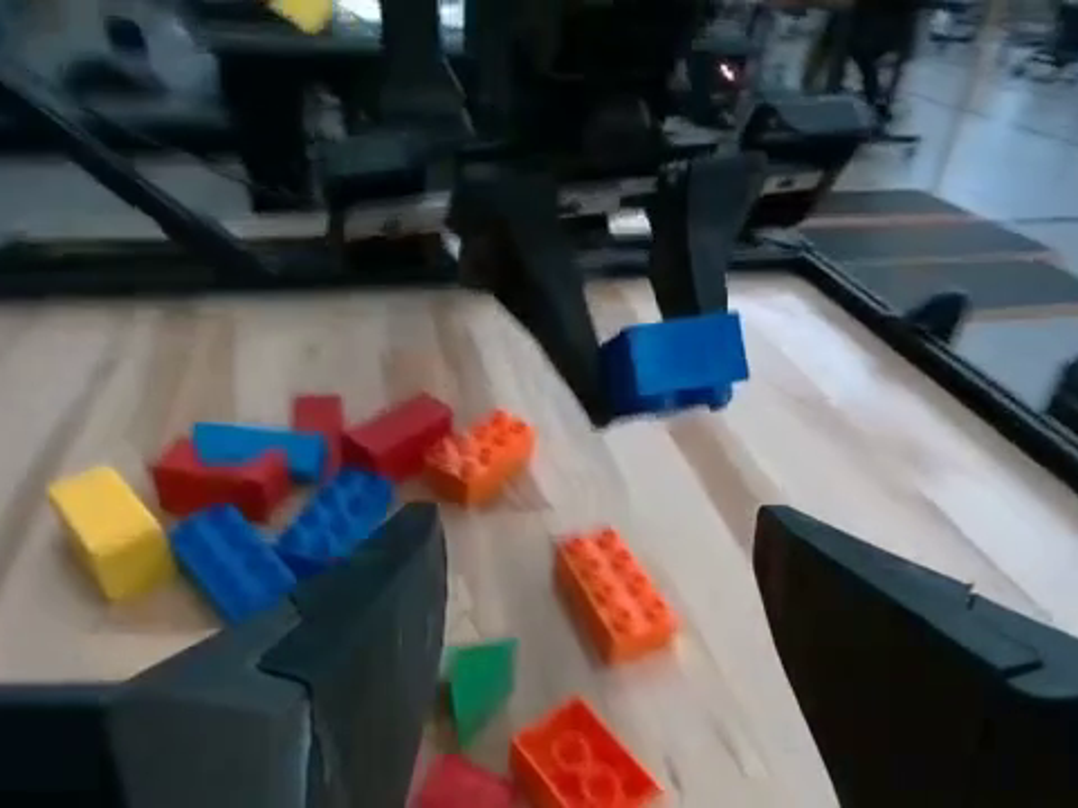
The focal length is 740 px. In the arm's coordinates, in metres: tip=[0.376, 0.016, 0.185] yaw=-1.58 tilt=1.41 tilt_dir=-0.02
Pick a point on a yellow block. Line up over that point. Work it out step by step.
Yellow block: at (117, 537)
Going straight down, the gripper lands: below the image
Error right in the image ≈ -0.193 m
Error up in the image ≈ 0.165 m
Image right, in the arm's axes = (cos(yaw), sin(yaw)) = (cos(-1.58), sin(-1.58)) = (-0.009, -1.000)
Image up, in the arm's axes = (-sin(yaw), cos(yaw)) = (1.000, -0.009)
Move = error right × image right + error up × image up = -0.193 × (-0.009, -1.000) + 0.165 × (1.000, -0.009) = (0.167, 0.192) m
New position = tip + move = (0.376, 0.016) + (0.167, 0.192) = (0.543, 0.208) m
Length of the move = √(0.167² + 0.192²) = 0.254 m
Lined up to begin with (within 0.02 m)? 0.254 ≥ 0.02, so no
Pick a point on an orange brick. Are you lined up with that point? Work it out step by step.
Orange brick: at (623, 613)
Going straight down, the gripper lands: below the image
Error right in the image ≈ 0.031 m
Error up in the image ≈ 0.144 m
Image right, in the arm's axes = (cos(yaw), sin(yaw)) = (cos(-1.58), sin(-1.58)) = (-0.009, -1.000)
Image up, in the arm's axes = (-sin(yaw), cos(yaw)) = (1.000, -0.009)
Move = error right × image right + error up × image up = 0.031 × (-0.009, -1.000) + 0.144 × (1.000, -0.009) = (0.144, -0.032) m
New position = tip + move = (0.376, 0.016) + (0.144, -0.032) = (0.520, -0.016) m
Length of the move = √(0.144² + (-0.032)²) = 0.148 m
Lined up (within 0.02 m)? 0.148 ≥ 0.02, so no
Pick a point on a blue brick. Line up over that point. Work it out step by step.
Blue brick: at (232, 568)
Going straight down, the gripper lands: below the image
Error right in the image ≈ -0.141 m
Error up in the image ≈ 0.159 m
Image right, in the arm's axes = (cos(yaw), sin(yaw)) = (cos(-1.58), sin(-1.58)) = (-0.009, -1.000)
Image up, in the arm's axes = (-sin(yaw), cos(yaw)) = (1.000, -0.009)
Move = error right × image right + error up × image up = -0.141 × (-0.009, -1.000) + 0.159 × (1.000, -0.009) = (0.160, 0.140) m
New position = tip + move = (0.376, 0.016) + (0.160, 0.140) = (0.536, 0.156) m
Length of the move = √(0.160² + 0.140²) = 0.213 m
Lined up to begin with (within 0.02 m)? 0.213 ≥ 0.02, so no
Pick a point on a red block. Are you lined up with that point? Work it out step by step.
Red block: at (387, 445)
Going straight down, the gripper lands: below the image
Error right in the image ≈ -0.087 m
Error up in the image ≈ 0.243 m
Image right, in the arm's axes = (cos(yaw), sin(yaw)) = (cos(-1.58), sin(-1.58)) = (-0.009, -1.000)
Image up, in the arm's axes = (-sin(yaw), cos(yaw)) = (1.000, -0.009)
Move = error right × image right + error up × image up = -0.087 × (-0.009, -1.000) + 0.243 × (1.000, -0.009) = (0.244, 0.085) m
New position = tip + move = (0.376, 0.016) + (0.244, 0.085) = (0.620, 0.101) m
Length of the move = √(0.244² + 0.085²) = 0.258 m
Lined up (within 0.02 m)? 0.258 ≥ 0.02, so no
